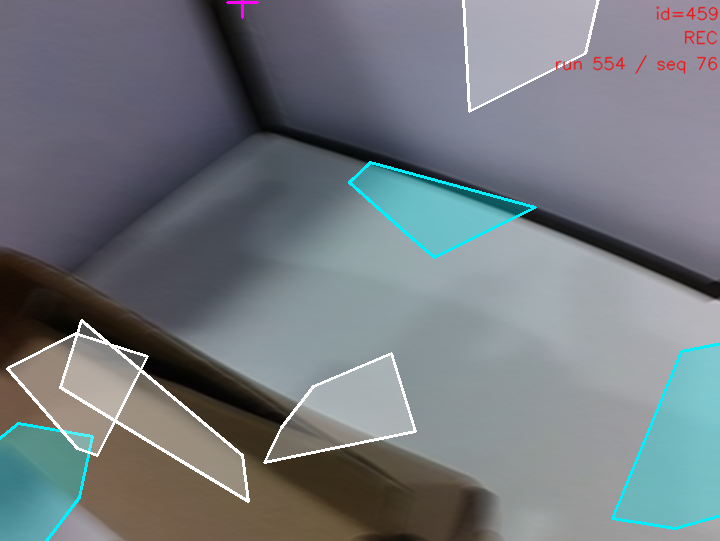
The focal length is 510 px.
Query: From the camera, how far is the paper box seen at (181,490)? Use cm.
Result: Roughly 14.9 cm from the viewpoint.
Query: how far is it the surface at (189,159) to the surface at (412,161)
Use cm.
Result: I get 35.0 cm.
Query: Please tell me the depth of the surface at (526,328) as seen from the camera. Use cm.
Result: Somewhere near 37.6 cm.
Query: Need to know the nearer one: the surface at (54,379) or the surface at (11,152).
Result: The surface at (54,379), it seems.
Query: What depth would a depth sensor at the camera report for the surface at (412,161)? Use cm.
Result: Roughly 58.5 cm.
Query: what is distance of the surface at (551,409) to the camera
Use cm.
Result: I'd estimate 32.4 cm.
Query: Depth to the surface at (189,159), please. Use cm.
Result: The depth is 73.0 cm.
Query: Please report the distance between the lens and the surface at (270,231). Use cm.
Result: The depth is 54.7 cm.
